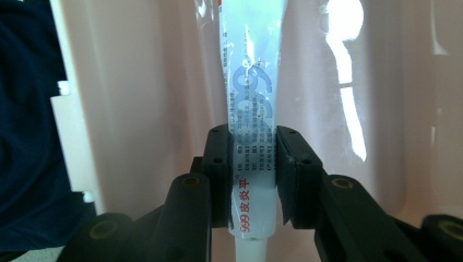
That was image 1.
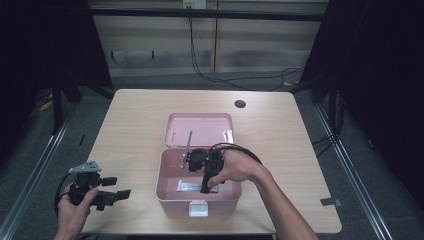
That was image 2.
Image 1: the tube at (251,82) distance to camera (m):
0.091
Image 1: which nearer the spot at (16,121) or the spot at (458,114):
spot at (458,114)
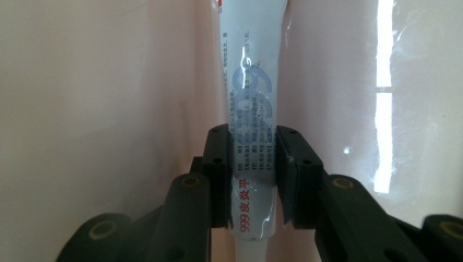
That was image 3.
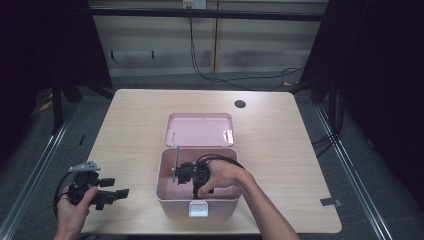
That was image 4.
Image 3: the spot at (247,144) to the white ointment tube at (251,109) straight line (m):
0.014
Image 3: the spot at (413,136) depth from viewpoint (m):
0.109
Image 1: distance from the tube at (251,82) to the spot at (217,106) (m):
0.093
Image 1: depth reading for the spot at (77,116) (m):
0.073
